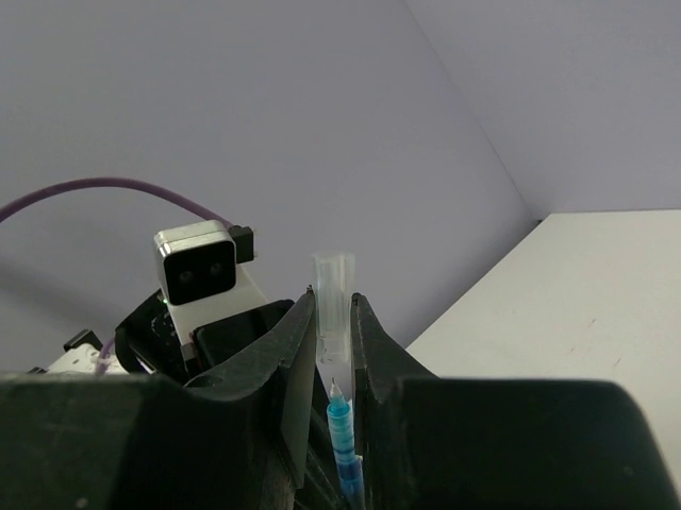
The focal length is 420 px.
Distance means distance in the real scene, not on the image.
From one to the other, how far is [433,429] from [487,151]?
3.140ft

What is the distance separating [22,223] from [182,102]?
30.7cm

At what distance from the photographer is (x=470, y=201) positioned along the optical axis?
2.960 ft

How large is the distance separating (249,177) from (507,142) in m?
0.531

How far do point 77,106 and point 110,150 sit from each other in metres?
0.078

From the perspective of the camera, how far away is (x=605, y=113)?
0.647 m

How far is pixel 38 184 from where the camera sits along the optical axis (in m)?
0.633

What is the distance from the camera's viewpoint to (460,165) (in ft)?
2.918

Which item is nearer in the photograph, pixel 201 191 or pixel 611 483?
pixel 611 483

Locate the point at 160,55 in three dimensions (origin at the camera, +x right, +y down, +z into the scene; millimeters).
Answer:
(-312, -323, 680)

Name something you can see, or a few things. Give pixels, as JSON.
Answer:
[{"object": "clear pen cap", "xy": [333, 298]}]

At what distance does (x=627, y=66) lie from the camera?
0.575 m

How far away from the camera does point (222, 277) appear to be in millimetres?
257

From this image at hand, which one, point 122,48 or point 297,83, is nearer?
point 122,48

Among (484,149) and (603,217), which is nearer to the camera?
(603,217)

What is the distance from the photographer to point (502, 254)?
937 millimetres

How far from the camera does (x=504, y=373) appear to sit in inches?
23.61

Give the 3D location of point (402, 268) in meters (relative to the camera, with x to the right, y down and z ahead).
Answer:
(0.108, 0.033, 0.854)
